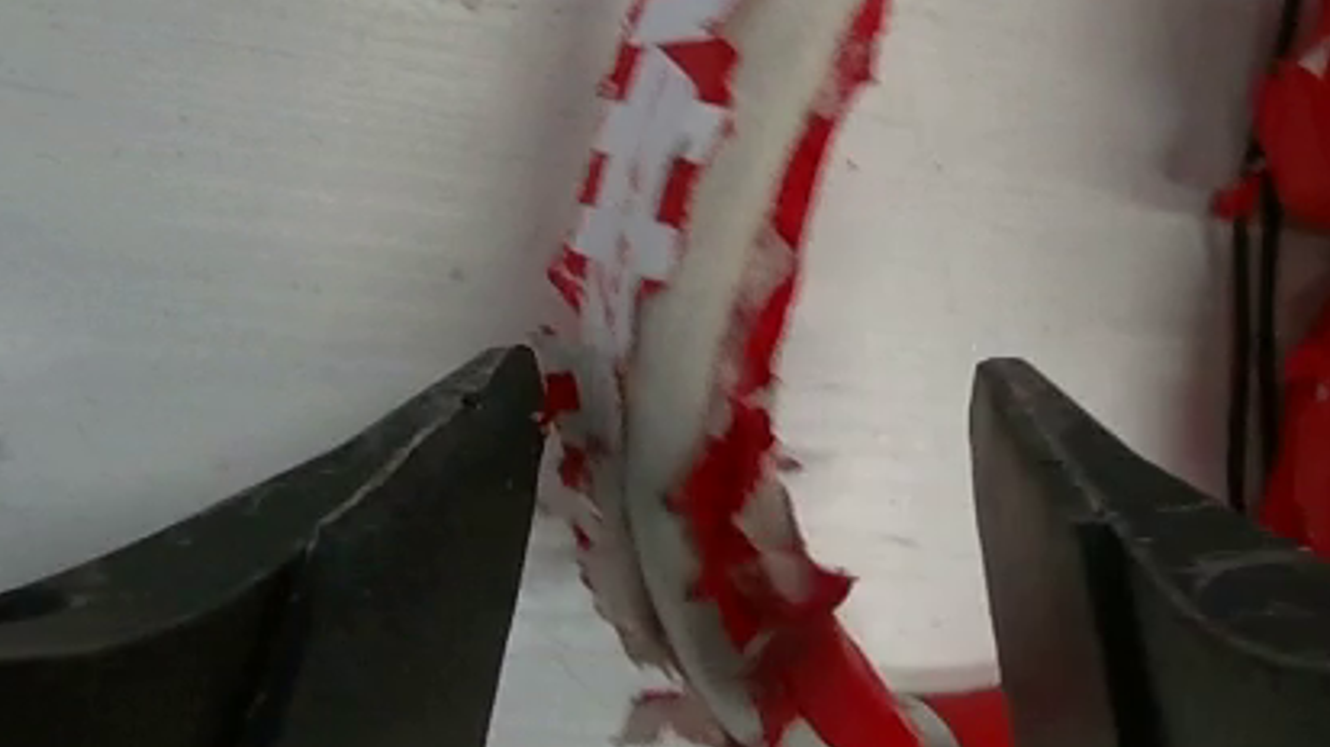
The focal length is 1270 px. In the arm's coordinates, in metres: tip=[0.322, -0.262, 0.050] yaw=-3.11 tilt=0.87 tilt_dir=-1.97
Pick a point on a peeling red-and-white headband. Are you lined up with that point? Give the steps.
Peeling red-and-white headband: pixel (761, 17)
Going straight down, the gripper lands at: (667, 340)
Error right in the picture ≈ -0.009 m (measured in the arm's xy plane; from this camera angle, the point appears right of the landing spot)
Error up in the picture ≈ 0.041 m
Picture right, in the arm's axes = (cos(yaw), sin(yaw)) = (cos(-3.11), sin(-3.11)) = (-1.000, -0.032)
Picture up, in the arm's axes = (-sin(yaw), cos(yaw)) = (0.032, -1.000)
Move = error right × picture right + error up × picture up = -0.009 × (-1.000, -0.032) + 0.041 × (0.032, -1.000) = (0.010, -0.041) m
Target = tip + move = (0.322, -0.262) + (0.010, -0.041) = (0.332, -0.303) m
Length of the move = √(0.010² + (-0.041)²) = 0.042 m
Lined up (within 0.02 m)? 0.042 ≥ 0.02, so no
